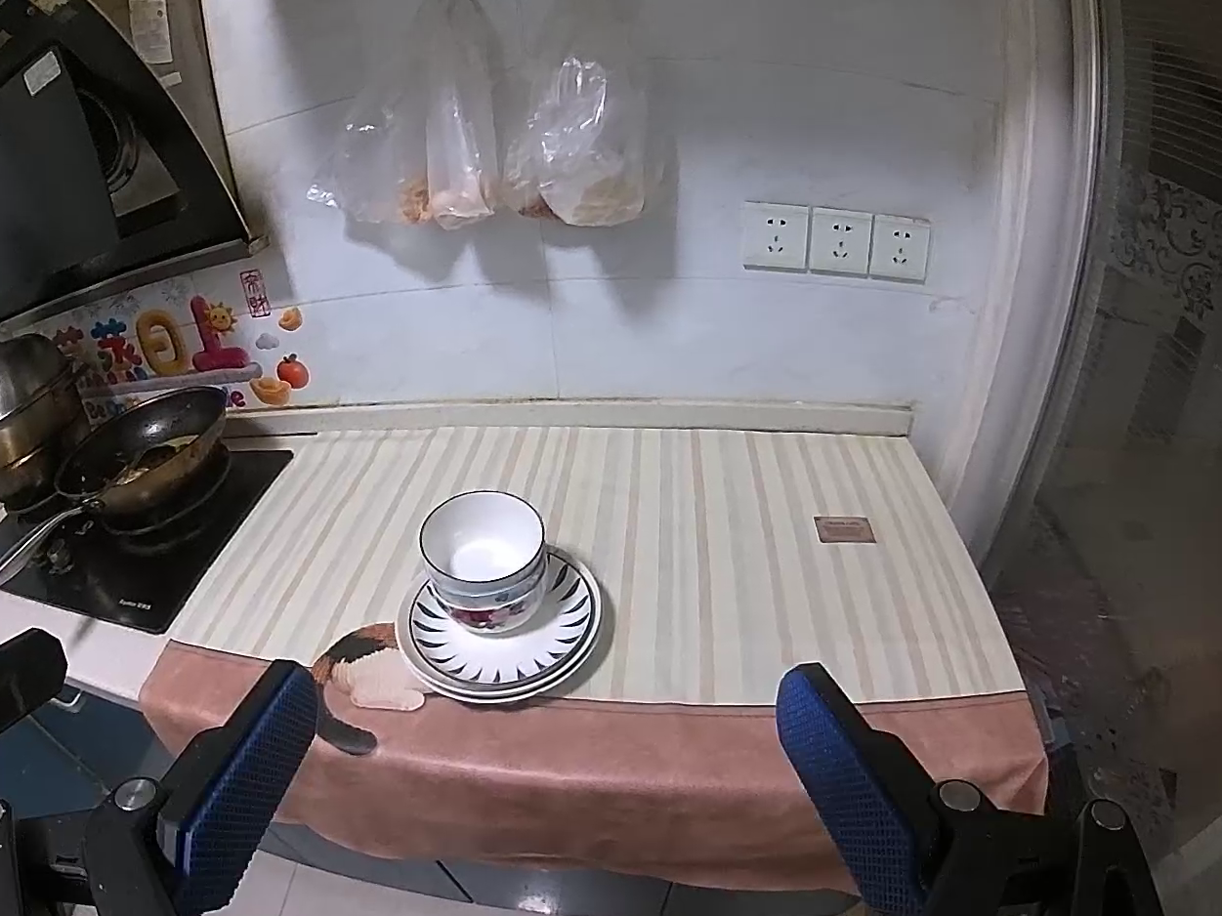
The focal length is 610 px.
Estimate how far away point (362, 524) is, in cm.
77.3
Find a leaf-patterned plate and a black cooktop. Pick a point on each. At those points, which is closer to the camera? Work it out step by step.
Leaf-patterned plate: pixel (470, 666), depth ≈ 55.3 cm
Black cooktop: pixel (139, 578), depth ≈ 72.1 cm
Comparison: 55.3 < 72.1
Closer to the camera: leaf-patterned plate
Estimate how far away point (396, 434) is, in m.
0.945
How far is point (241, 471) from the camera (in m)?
0.913
